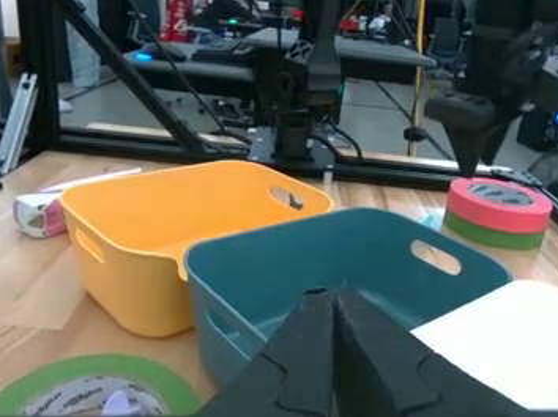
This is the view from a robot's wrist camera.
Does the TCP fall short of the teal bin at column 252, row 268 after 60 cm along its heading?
Nope
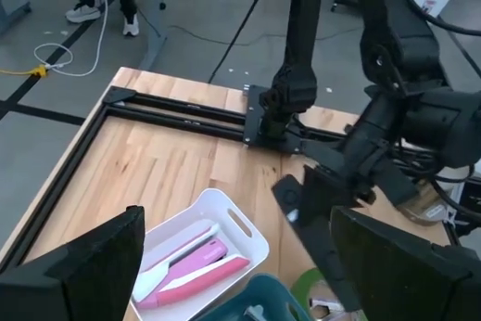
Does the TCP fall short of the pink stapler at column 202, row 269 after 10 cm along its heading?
Yep
